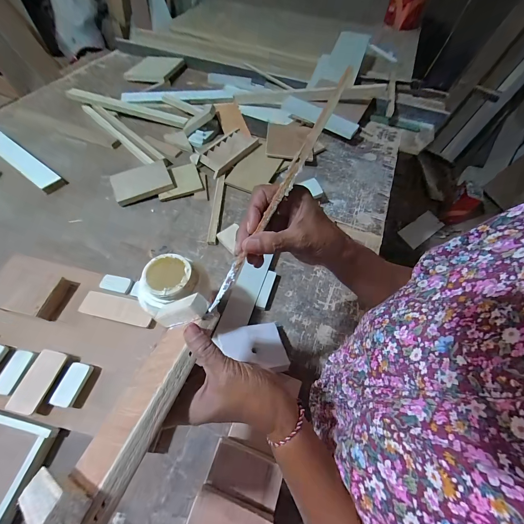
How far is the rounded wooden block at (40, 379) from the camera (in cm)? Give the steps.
Endpoints: (57, 351), (17, 414)
Actual size ≈ 11.1 cm
Size in the image = sqrt((57 - 17)^2 + (414 - 351)^2) = 75 px
Focal length ≈ 250 px
Distance from the camera = focal length * actual size / size in the image = 250 * 11.1 / 75 = 37.0 cm
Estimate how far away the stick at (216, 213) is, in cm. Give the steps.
Endpoints: (221, 175), (211, 244)
Actual size ≈ 17.0 cm
Size in the image = sqrt((221 - 211)^2 + (244 - 175)^2) = 70 px
Distance from the camera = focal length * actual size / size in the image = 250 * 17.0 / 70 = 60.7 cm
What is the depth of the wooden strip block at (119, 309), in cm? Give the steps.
Endpoints: (80, 303), (152, 320)
Actual size ≈ 12.7 cm
Size in the image = sqrt((152 - 80)^2 + (320 - 303)^2) = 74 px
Distance from the camera = focal length * actual size / size in the image = 250 * 12.7 / 74 = 42.9 cm
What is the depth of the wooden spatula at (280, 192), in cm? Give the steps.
Endpoints: (351, 69), (211, 312)
Actual size ≈ 23.9 cm
Size in the image = sqrt((351 - 211)^2 + (312 - 69)^2) = 280 px
Distance from the camera = focal length * actual size / size in the image = 250 * 23.9 / 280 = 21.3 cm
